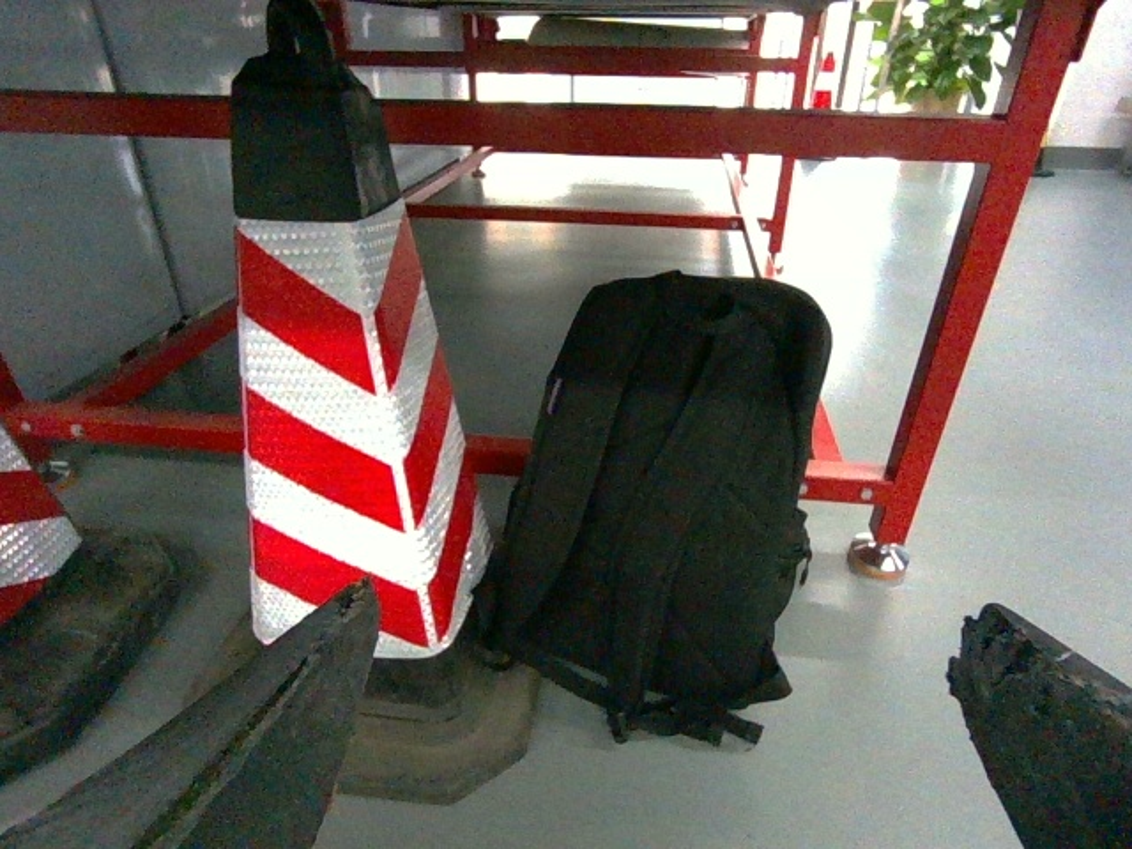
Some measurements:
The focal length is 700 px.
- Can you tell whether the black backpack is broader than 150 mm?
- yes
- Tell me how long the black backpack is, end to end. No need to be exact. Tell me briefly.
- Around 475 mm long.
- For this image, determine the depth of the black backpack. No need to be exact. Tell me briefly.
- 671 mm, roughly.
